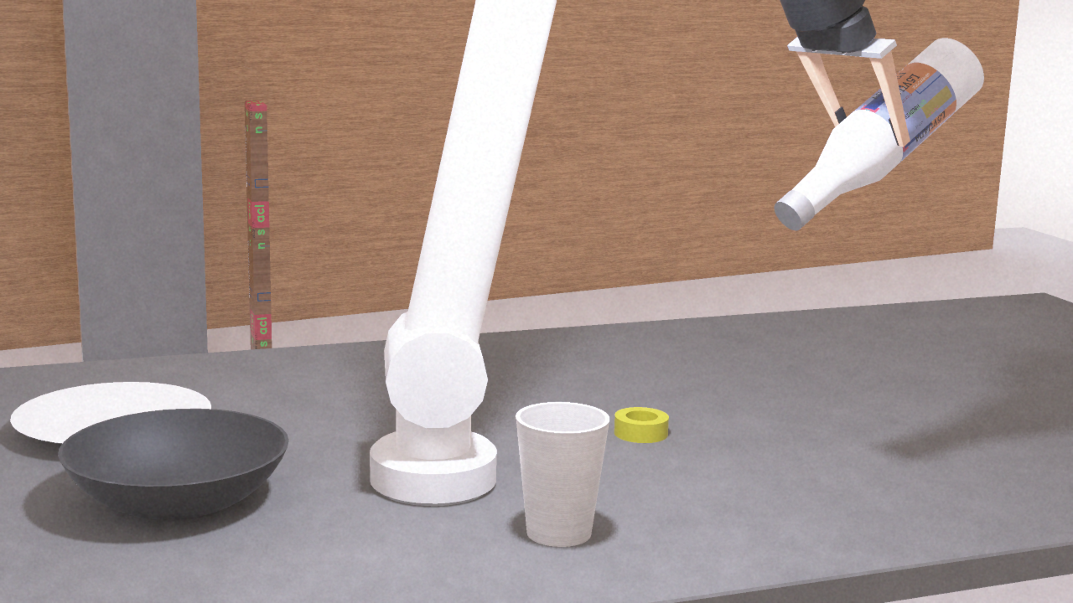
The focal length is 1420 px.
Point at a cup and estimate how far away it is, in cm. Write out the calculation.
Pixel: (561, 469)
Endpoints: (562, 402), (562, 546)
Span in the image = 546 − 402 = 144 px
Actual span ≈ 11.9 cm
Depth = focal length × actual span / span in the image = 1420 × 11.9 / 144 = 117.3 cm
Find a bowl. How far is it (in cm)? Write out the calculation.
Pixel: (173, 461)
Endpoints: (62, 464), (277, 464)
Span in the image = 277 − 62 = 215 px
Actual span ≈ 18.2 cm
Depth = focal length × actual span / span in the image = 1420 × 18.2 / 215 = 120.2 cm
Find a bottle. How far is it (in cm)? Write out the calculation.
Pixel: (872, 133)
Endpoints: (854, 111), (899, 162)
Span in the image = √((899 − 854)² + (162 − 111)²) = 68 px
Actual span ≈ 5.7 cm
Depth = focal length × actual span / span in the image = 1420 × 5.7 / 68 = 119.0 cm
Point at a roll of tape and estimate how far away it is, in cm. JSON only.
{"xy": [641, 425], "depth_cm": 138.5}
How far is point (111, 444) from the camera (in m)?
1.26
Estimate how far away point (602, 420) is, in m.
1.16
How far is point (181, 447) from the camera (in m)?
1.29
